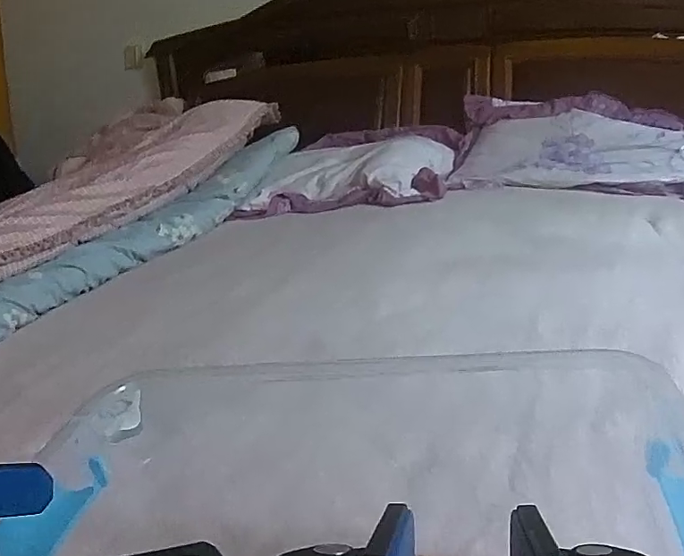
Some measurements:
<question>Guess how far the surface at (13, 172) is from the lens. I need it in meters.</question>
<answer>2.65</answer>
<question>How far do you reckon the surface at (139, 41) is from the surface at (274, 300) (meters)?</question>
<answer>1.87</answer>
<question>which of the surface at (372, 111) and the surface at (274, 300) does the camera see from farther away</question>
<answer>surface at (372, 111)</answer>
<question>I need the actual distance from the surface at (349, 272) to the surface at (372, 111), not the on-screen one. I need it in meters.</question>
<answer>1.07</answer>
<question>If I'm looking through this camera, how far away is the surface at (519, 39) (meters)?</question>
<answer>1.82</answer>
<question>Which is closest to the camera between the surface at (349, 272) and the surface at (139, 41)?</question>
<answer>surface at (349, 272)</answer>
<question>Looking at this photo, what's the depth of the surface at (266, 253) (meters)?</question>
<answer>1.23</answer>
